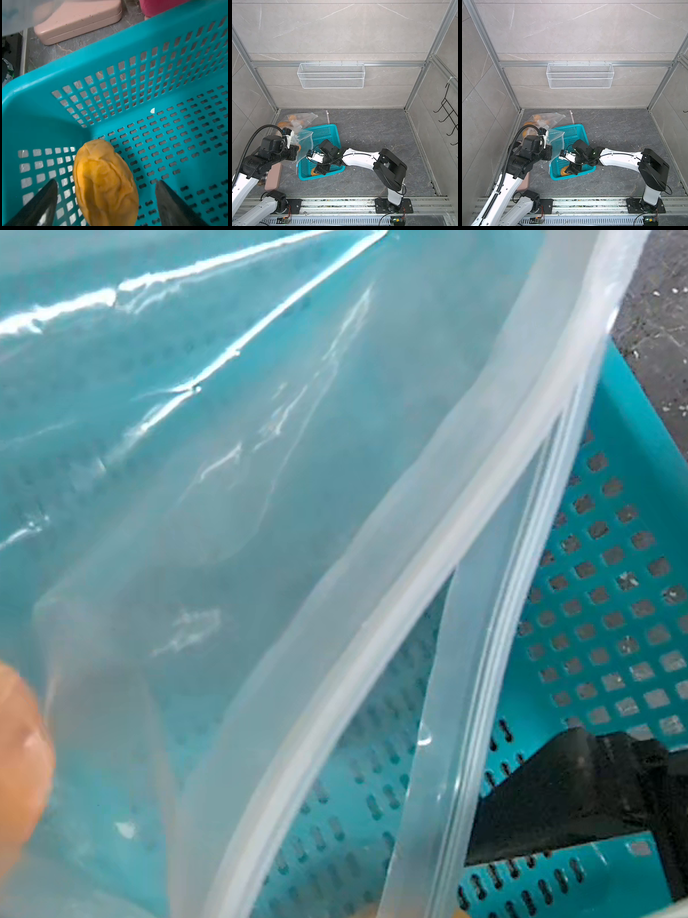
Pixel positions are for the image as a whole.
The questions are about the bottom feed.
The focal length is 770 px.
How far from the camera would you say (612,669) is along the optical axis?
33.9cm

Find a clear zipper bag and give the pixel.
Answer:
(174,383)

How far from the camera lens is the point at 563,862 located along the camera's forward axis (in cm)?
33.5

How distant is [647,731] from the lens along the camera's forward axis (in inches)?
13.17

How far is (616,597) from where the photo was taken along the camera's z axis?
0.330m

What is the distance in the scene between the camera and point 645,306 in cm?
47.5

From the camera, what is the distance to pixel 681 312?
0.482 meters
